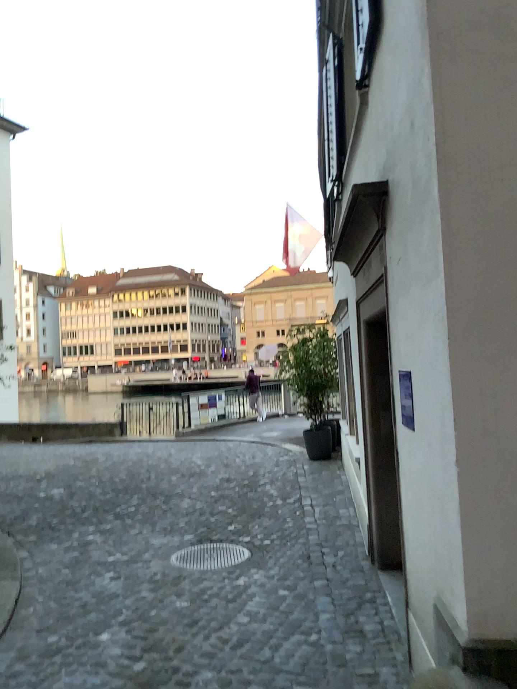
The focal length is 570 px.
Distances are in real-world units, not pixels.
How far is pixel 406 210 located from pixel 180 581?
3265mm

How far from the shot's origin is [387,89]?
2.83 metres

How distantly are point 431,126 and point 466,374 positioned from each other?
878 mm

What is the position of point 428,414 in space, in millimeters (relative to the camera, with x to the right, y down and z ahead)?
(688, 312, 2307)

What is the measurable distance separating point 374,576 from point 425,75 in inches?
145

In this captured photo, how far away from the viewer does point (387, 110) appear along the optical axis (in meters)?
2.86

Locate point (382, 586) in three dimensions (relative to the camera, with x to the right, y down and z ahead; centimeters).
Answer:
(92, 184, 423)

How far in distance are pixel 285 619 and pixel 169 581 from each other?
1034 mm

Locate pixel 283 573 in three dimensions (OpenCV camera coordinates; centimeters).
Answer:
(20, 186, 450)

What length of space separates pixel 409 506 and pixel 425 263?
108 centimetres

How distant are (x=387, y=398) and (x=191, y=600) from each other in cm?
204

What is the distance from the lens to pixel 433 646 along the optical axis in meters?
2.22

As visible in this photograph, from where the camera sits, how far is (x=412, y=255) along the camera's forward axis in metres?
2.42

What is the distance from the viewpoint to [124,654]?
3354 millimetres

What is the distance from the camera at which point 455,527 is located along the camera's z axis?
7.02 ft

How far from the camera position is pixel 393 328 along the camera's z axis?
299 centimetres

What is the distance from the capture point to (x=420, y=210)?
2246 mm

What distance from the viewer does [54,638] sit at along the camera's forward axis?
353 cm
